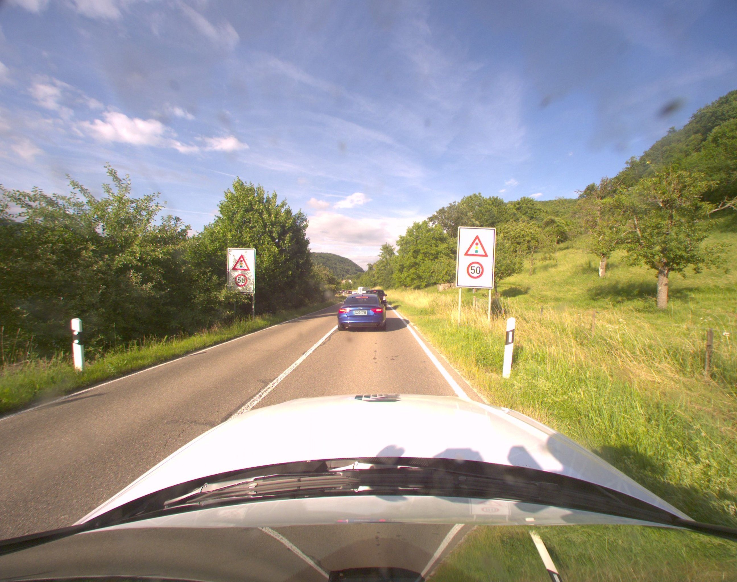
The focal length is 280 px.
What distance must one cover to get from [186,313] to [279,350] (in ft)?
18.4

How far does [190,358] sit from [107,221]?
262 inches

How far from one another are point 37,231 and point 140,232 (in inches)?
90.9

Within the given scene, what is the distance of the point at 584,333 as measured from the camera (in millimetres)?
6966

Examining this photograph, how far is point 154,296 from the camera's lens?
9.19 metres

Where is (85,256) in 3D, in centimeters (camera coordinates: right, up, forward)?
(-903, 102, 865)

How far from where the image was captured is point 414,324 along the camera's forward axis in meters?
12.1

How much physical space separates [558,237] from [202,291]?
158 ft

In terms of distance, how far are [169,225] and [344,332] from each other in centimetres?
881

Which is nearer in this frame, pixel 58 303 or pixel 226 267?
pixel 58 303

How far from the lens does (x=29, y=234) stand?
25.8 ft

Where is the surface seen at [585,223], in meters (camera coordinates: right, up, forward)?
(16.73, 5.13, 21.83)

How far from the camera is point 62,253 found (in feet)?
27.3

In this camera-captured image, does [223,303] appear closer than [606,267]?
Yes

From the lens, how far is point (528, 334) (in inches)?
284

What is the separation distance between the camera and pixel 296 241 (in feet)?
63.9

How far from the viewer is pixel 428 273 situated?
144 feet

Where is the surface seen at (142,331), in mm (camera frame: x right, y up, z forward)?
(-7513, -1336, 8943)

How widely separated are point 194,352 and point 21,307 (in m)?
3.54

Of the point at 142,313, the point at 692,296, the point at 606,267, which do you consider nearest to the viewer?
the point at 142,313

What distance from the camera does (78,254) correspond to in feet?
28.2

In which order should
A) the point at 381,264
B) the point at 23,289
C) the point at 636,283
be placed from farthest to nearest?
the point at 381,264 > the point at 636,283 > the point at 23,289

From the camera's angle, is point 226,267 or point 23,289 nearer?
point 23,289
